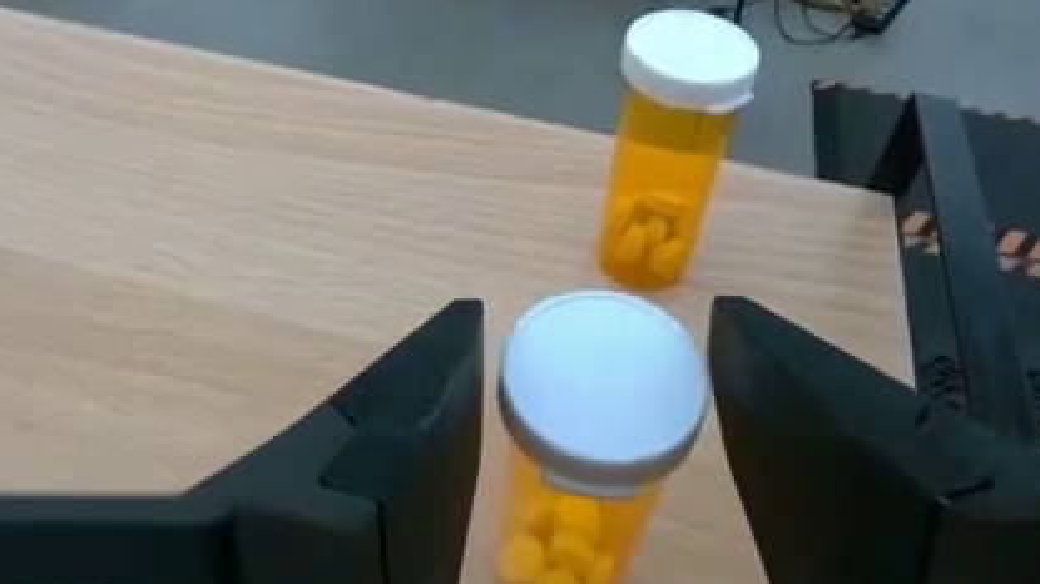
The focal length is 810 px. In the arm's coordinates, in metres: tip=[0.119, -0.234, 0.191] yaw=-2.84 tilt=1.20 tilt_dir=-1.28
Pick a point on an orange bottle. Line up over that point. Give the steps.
Orange bottle: at (590, 449)
Going straight down, the gripper lands at: (560, 522)
Error right in the image: about -0.003 m
Error up in the image: about -0.024 m (as if seen from straight overhead; perspective puts the point's pixel above the landing spot)
Image right, in the arm's axes = (cos(yaw), sin(yaw)) = (cos(-2.84), sin(-2.84)) = (-0.955, -0.297)
Image up, in the arm's axes = (-sin(yaw), cos(yaw)) = (0.297, -0.955)
Move = error right * image right + error up * image up = -0.003 * (-0.955, -0.297) + (-0.024) * (0.297, -0.955) = (-0.004, 0.024) m
Target = tip + move = (0.119, -0.234) + (-0.004, 0.024) = (0.115, -0.210) m
Length of the move = sqrt((-0.004)^2 + 0.024^2) = 0.024 m
Lined up already (within 0.02 m)? 0.024 >= 0.02, so no
